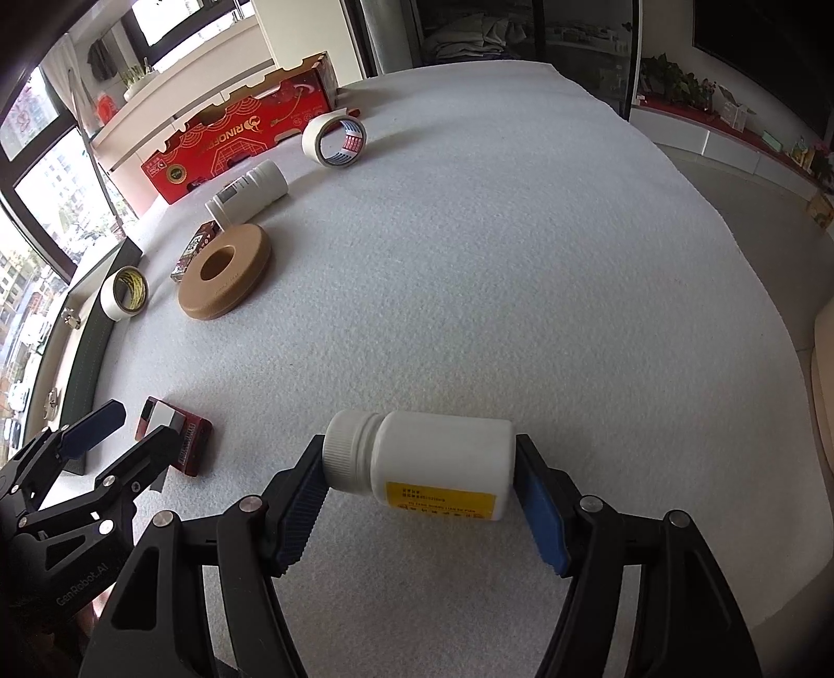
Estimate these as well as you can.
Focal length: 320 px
[INFO] the white bottle span across: 32 mm
[INFO] range the white bottle at (x=443, y=454) to the red box at (x=195, y=443): 137 mm
[INFO] farther object (the white bottle | the red box): The red box
